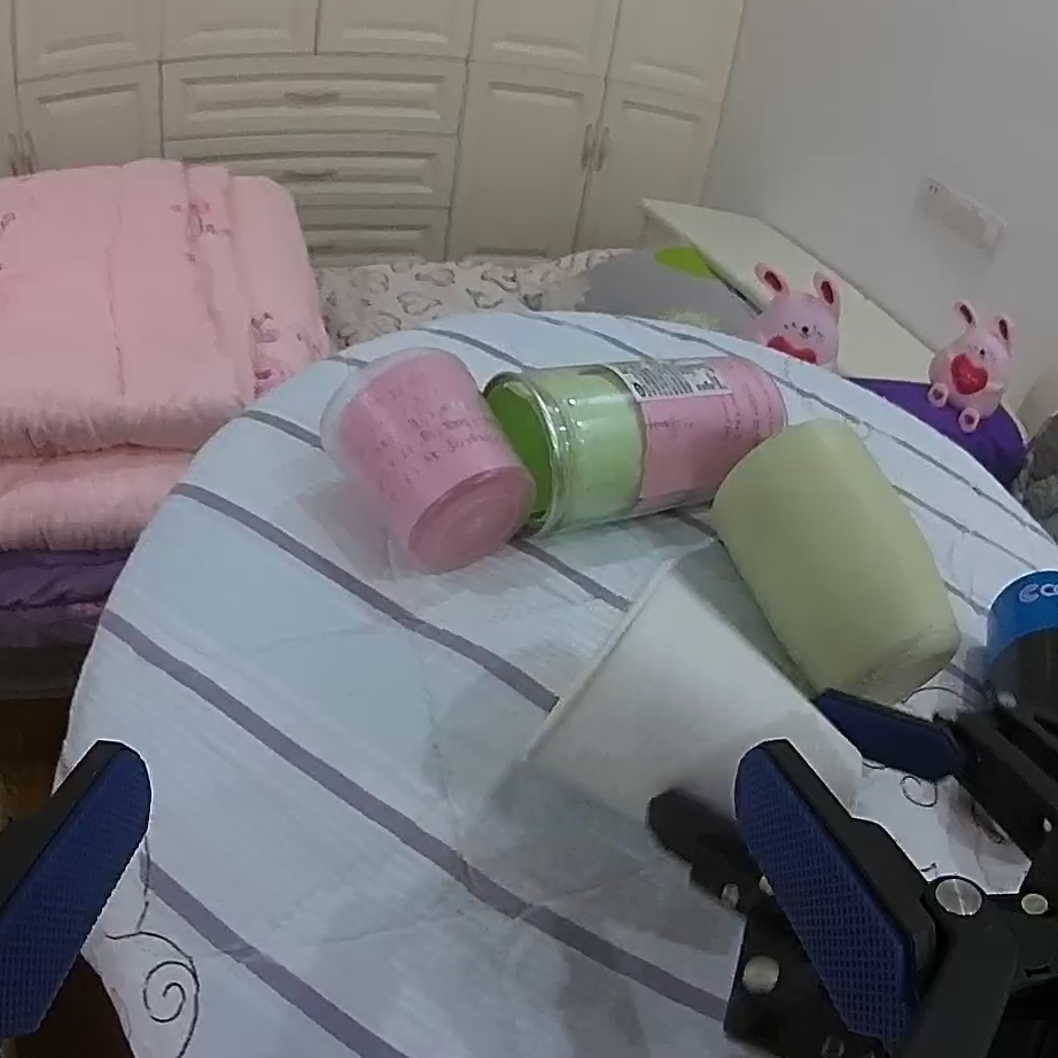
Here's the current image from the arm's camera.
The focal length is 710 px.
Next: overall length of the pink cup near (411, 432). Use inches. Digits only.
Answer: 3.3
